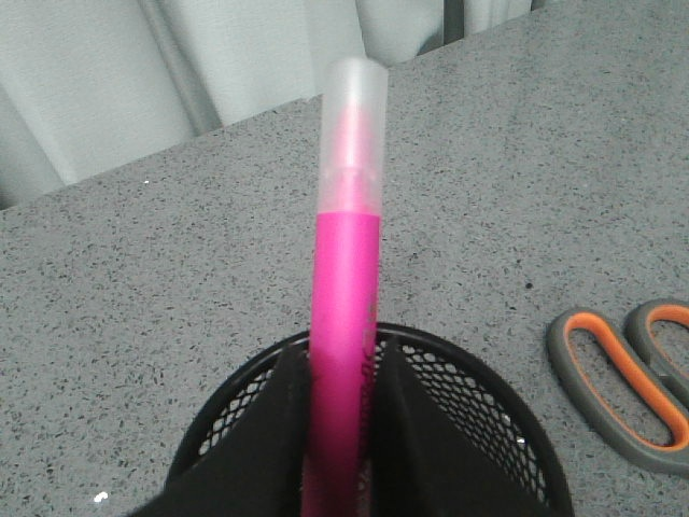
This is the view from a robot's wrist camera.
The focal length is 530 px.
You point straight at the pen seen at (352,129) after moving 0.2 cm right and 5.5 cm up.
Along where the gripper points, the separation between its tips and the pen seen at (352,129) is 0.7 cm.
The approach depth from the fingertips to the scissors seen at (654,376) is about 8.7 cm.
The side of the gripper that the scissors seen at (654,376) is on is the right.
